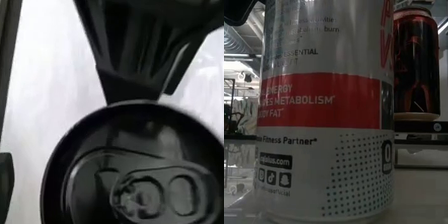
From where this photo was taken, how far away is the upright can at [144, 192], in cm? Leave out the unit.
8.8
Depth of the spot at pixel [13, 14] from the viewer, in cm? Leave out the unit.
28.7
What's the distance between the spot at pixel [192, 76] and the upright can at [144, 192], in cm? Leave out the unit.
20.0
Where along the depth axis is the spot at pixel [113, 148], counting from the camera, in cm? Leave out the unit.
9.5
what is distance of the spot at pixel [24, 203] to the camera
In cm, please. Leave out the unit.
23.5
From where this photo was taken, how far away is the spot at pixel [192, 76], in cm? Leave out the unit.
27.3
